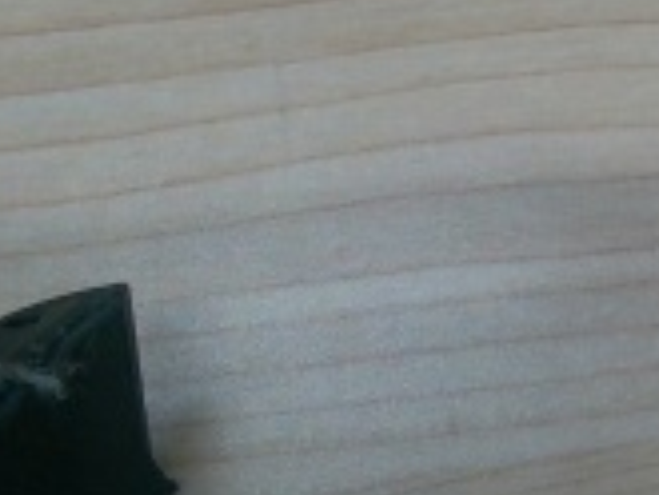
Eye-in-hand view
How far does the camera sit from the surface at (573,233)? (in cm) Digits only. 10.8
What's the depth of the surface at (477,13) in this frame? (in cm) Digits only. 12.7
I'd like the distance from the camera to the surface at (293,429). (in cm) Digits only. 10.2
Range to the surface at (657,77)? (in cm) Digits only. 11.7
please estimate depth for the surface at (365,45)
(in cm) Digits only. 12.7
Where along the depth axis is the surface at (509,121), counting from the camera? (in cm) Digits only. 11.8
